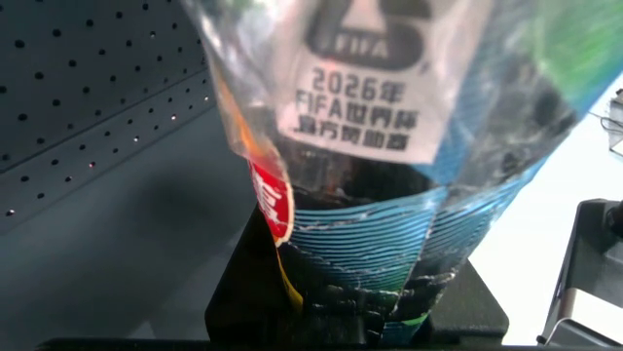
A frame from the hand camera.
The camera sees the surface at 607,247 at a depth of 36.4 cm.
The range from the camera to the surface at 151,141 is 36.6 cm.
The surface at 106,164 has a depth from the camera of 33.3 cm.
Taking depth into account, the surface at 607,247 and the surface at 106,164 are 56.0 cm apart.
